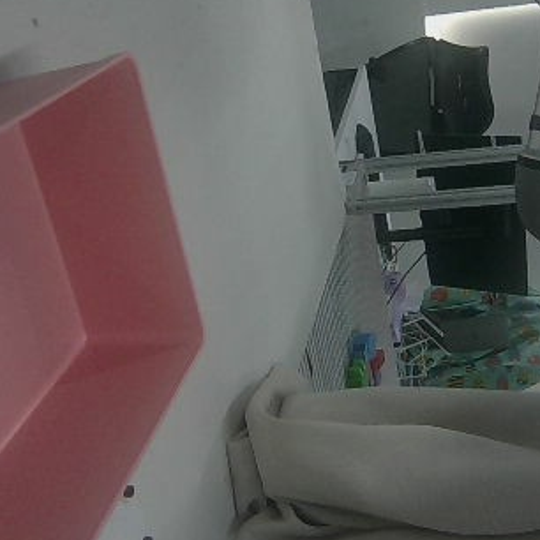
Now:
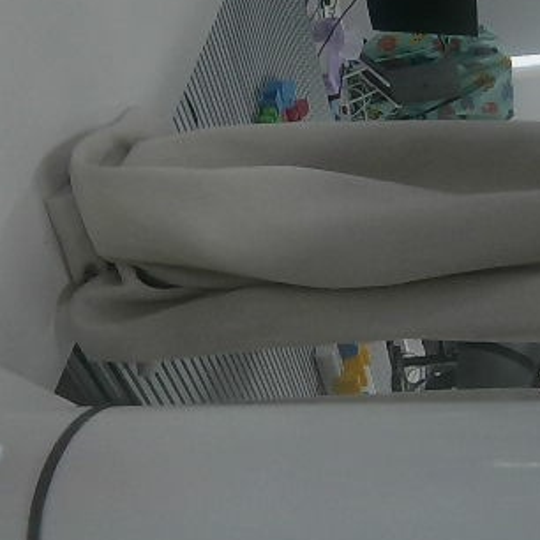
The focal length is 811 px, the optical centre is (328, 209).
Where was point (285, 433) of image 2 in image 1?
out of view
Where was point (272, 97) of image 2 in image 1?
[361, 350]
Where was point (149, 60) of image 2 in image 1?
[287, 323]
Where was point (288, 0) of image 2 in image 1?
[370, 263]
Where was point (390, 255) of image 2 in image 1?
[513, 506]
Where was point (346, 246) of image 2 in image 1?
[477, 497]
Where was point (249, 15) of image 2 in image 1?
[345, 278]
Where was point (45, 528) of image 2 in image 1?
out of view
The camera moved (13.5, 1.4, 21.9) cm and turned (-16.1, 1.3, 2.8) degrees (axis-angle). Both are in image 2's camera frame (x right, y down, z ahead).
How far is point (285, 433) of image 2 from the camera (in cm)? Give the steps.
In image 1: out of view, so can't triangulate
Estimated depth ≈ 41.2 cm
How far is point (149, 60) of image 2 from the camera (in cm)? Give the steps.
In image 1: (287, 323)
Lens distortion: small
With the camera's turn undone = (287, 323) rotated by (16.1, -1.3, -2.8) degrees = (268, 96)
Disparity in x = 268 - 149 = 119 px
Pixels from centre = 268 - 328 = -60 px
Depth = (focal length × move right - pixels from centre × move ahead) / disparity = (811 × 13.5 - (-60) × 21.9) / 119 = (10948.5 - (-1314)) / 119 = 12262.5 / 119 = 103.0 cm
